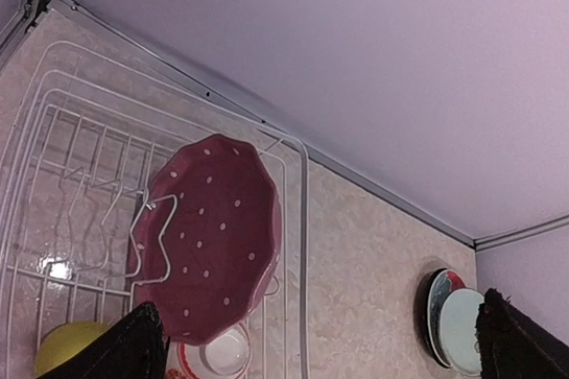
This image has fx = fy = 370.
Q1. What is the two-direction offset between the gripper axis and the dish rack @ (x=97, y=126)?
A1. Left 25.0cm, down 6.4cm.

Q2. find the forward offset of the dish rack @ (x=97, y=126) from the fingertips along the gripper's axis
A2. 28.3cm.

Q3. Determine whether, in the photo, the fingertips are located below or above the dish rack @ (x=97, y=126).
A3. Below.

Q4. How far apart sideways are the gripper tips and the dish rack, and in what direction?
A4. Left 25.0cm.

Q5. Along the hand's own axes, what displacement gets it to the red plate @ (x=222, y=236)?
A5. Left 8.0cm, down 12.1cm, forward 17.5cm.

